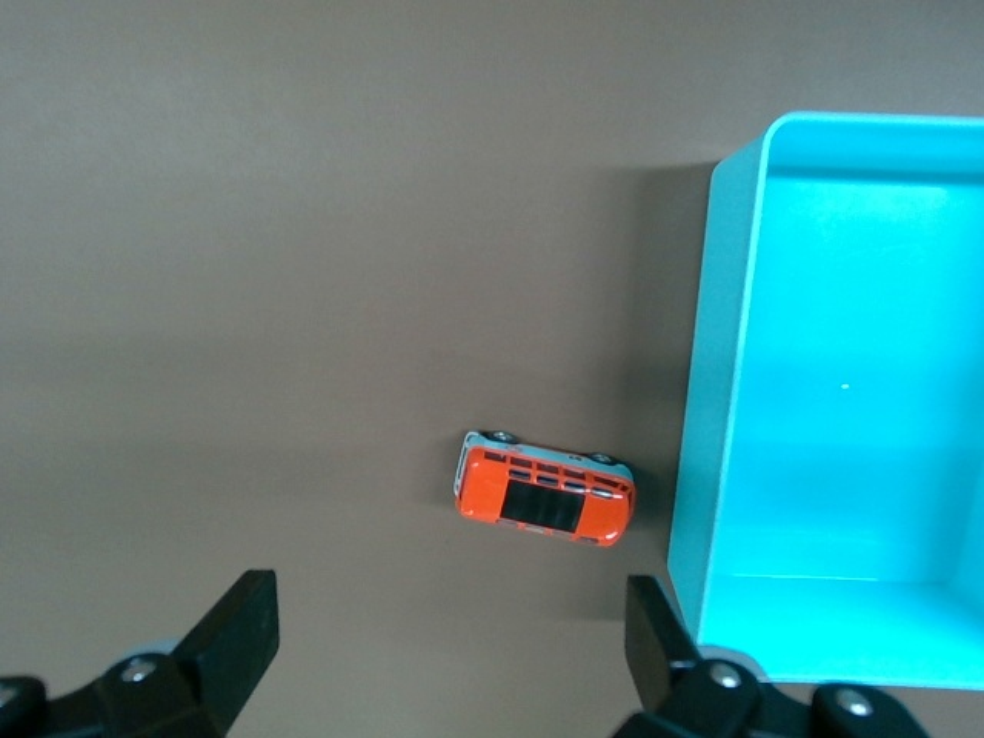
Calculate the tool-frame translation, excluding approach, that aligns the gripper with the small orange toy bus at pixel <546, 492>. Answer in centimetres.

right: 4.5, down: 4.2

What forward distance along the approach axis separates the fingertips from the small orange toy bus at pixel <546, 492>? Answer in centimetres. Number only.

21.1

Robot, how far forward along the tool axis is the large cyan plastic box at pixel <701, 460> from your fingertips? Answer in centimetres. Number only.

20.4

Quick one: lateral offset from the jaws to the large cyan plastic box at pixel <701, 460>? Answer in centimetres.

right: 14.1

